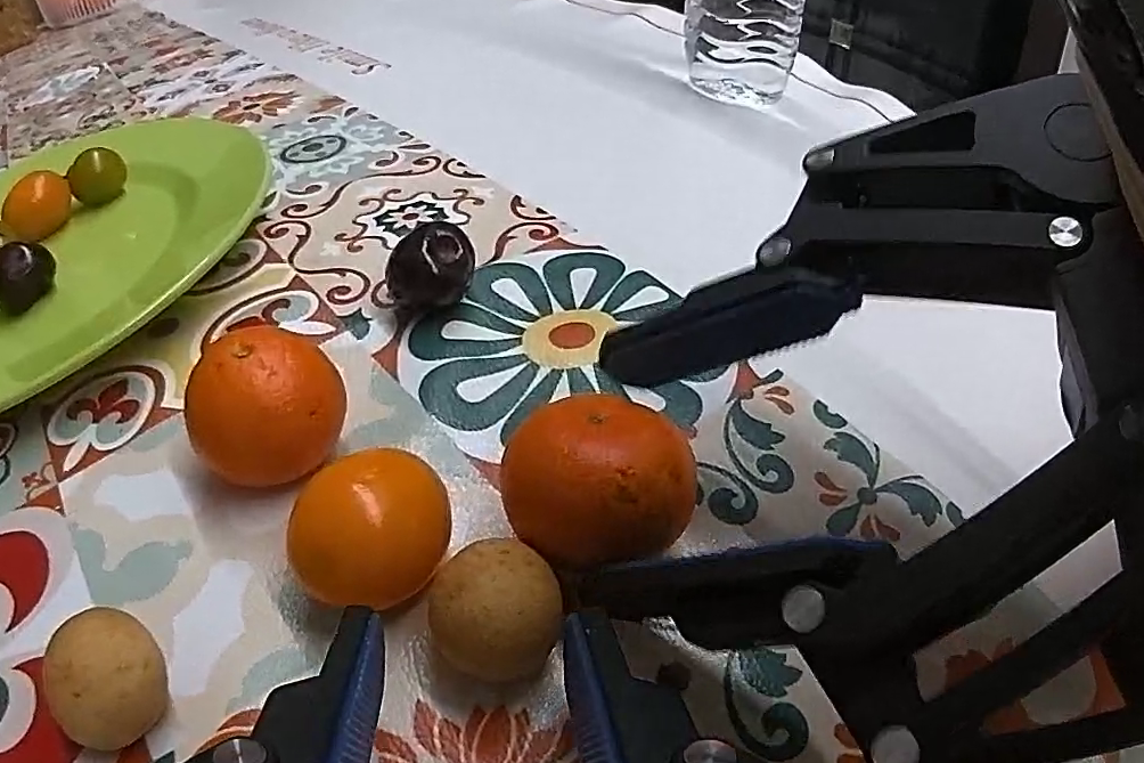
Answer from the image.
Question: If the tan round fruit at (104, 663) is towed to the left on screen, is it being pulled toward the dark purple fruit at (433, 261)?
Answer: no

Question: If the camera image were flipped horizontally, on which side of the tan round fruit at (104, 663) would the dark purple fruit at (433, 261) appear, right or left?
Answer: left

